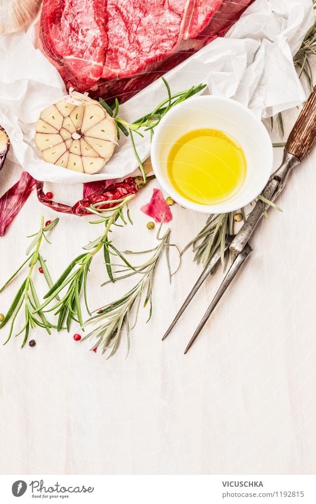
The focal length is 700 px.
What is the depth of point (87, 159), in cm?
47.8
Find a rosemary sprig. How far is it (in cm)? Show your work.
Location: (83, 266)
Opposite edges: (57, 329), (133, 194)
Span in the image = √((133 − 57)² + (329 − 194)²) = 155 px
Actual span ≈ 10.4 cm
Distance from the camera = focal length × actual span ÷ span in the image = 700 × 10.4 ÷ 155 = 47.0 cm
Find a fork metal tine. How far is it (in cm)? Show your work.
Location: (221, 291)
Opposite edges: (184, 352), (248, 243)
Span in the image = √((248 − 184)² + (352 − 243)²) = 126 px
Actual span ≈ 8.5 cm
Distance from the camera = focal length × actual span ÷ span in the image = 700 × 8.5 ÷ 126 = 47.2 cm
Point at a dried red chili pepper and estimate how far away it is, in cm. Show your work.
Location: (94, 195)
Opposite edges: (44, 204), (149, 178)
Span in the image = √((149 − 44)² + (204 − 178)²) = 108 px
Actual span ≈ 7.5 cm
Distance from the camera = focal length × actual span ÷ span in the image = 700 × 7.5 ÷ 108 = 48.6 cm
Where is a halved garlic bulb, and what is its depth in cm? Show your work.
Location: (76, 135)
Opposite edges: (35, 125), (115, 144)
Span in the image = √((115 − 35)² + (144 − 125)²) = 82 px
Actual span ≈ 5.6 cm
Distance from the camera = focal length × actual span ÷ span in the image = 700 × 5.6 ÷ 82 = 47.8 cm
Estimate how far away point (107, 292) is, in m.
0.486
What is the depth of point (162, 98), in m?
0.490
